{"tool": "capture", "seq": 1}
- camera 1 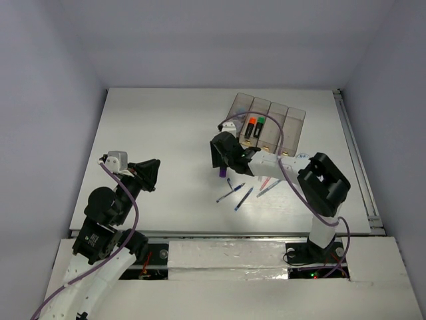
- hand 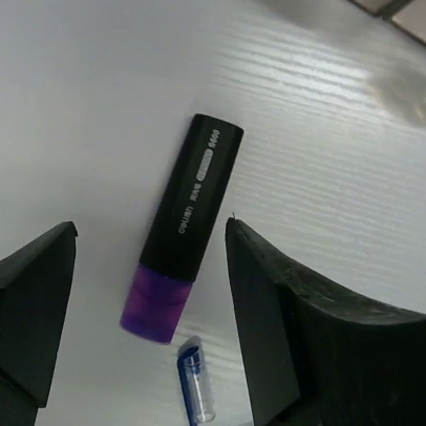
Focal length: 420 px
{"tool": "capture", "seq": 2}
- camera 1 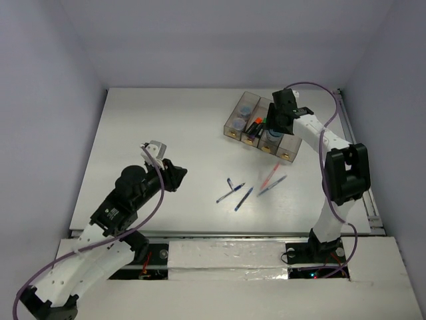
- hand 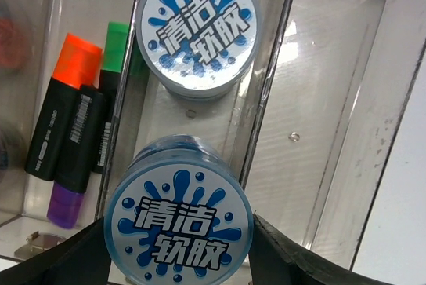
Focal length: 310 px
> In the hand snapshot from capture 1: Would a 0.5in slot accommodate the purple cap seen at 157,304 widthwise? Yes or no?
No.
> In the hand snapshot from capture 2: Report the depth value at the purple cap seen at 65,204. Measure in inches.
8.8
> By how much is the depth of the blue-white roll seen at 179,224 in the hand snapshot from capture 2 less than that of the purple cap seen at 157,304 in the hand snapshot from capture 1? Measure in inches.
2.3
